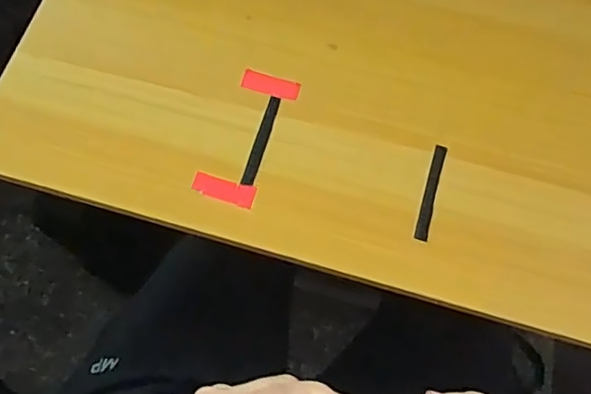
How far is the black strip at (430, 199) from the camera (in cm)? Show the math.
Edge pixels: (440, 145), (419, 241)
Actual size ≈ 7.7 cm
Apparent size = sqrt((440 - 419)^2 + (241 - 145)^2) = 98 px
Focal length ≈ 580 px
Depth = focal length * actual size / apparent size = 580 * 7.7 / 98 = 45.6 cm
